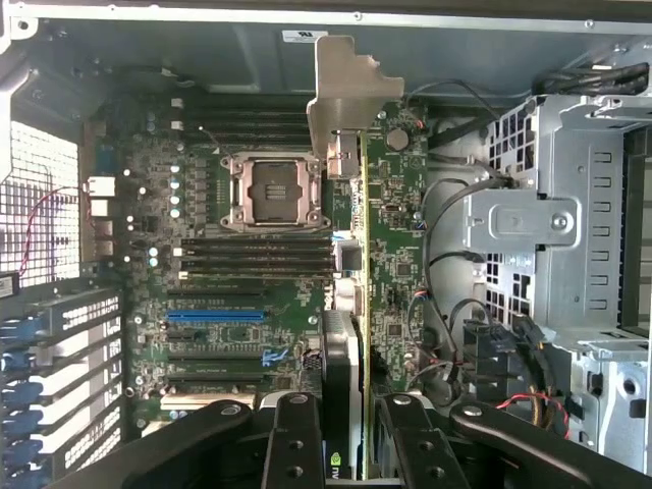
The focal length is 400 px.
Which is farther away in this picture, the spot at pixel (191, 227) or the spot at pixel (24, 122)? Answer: The spot at pixel (191, 227)
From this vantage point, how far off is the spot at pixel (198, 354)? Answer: Approx. 38 centimeters
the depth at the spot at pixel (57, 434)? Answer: Approx. 28 centimeters
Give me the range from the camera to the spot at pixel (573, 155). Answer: Approx. 30 centimeters
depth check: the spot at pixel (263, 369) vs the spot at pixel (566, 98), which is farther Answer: The spot at pixel (263, 369)
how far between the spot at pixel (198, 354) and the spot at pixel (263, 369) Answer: Approx. 6 centimeters
